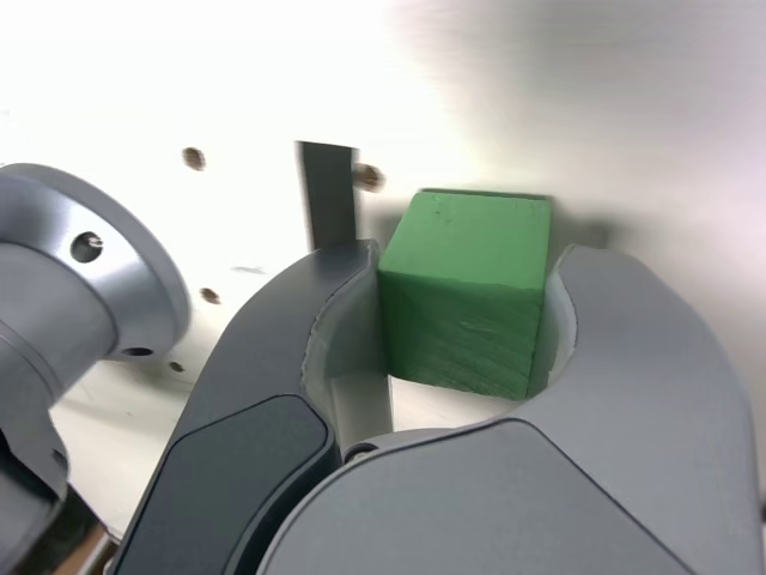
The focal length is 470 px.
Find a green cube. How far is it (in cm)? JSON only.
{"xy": [468, 295], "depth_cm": 10.9}
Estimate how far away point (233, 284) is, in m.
0.199
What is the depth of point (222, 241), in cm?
18.5
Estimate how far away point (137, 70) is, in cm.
14.8
